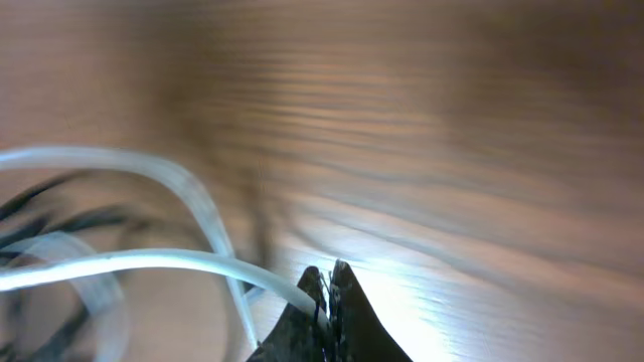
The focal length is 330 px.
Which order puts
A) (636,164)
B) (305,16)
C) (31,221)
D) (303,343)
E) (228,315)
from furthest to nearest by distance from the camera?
(31,221)
(228,315)
(305,16)
(636,164)
(303,343)

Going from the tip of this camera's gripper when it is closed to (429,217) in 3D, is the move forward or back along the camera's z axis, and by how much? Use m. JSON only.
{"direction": "forward", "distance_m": 0.086}

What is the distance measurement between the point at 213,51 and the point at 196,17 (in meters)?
0.029

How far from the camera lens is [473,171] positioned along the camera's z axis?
171 millimetres

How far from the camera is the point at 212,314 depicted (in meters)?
0.239

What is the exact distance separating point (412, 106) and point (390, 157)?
3.0 centimetres

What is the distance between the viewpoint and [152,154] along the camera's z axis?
0.250 meters

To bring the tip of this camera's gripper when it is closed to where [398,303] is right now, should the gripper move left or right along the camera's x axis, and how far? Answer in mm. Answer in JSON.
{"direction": "right", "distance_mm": 47}

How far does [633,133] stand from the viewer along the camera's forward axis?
0.146 m

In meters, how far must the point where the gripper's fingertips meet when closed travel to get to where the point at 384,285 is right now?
0.108

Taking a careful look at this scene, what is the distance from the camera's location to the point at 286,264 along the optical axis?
21.4 cm

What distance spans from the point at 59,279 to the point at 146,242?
4.75 inches

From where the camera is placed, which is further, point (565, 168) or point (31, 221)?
point (31, 221)

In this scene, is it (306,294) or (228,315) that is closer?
(306,294)

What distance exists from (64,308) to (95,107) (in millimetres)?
190

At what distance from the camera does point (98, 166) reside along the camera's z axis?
27.2 cm

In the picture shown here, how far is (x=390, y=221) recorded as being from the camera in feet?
0.617

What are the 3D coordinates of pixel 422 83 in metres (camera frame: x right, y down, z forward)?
(0.056, -0.052, 0.177)

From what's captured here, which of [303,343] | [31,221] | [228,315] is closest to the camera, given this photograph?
[303,343]

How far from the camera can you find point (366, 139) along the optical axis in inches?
7.48

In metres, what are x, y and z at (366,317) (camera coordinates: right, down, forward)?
(0.010, 0.028, 0.065)

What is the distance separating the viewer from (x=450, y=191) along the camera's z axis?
0.576ft

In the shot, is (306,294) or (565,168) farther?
(565,168)

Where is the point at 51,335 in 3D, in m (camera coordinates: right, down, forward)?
(-0.256, 0.149, 0.310)

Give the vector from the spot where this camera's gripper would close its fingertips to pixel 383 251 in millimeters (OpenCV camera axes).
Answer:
(38, 7, 96)

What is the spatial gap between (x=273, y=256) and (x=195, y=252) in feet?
0.213

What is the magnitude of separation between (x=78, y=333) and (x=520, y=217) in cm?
36.9
